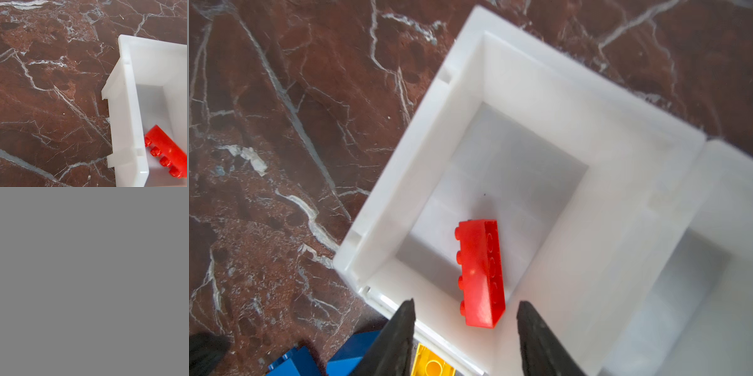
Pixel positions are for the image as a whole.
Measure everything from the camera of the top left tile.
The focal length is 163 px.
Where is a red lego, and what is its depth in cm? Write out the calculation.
Position in the image: (167, 151)
Opposite edges: (159, 162), (177, 145)
Size in the image = √((177 - 159)² + (162 - 145)²) = 25 px
Physical size ≈ 3.0 cm
Depth = focal length · physical size / size in the image = 163 · 3.0 / 25 = 19.6 cm
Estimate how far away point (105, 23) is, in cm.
29.7
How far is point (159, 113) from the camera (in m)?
0.255
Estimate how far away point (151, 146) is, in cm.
21.8
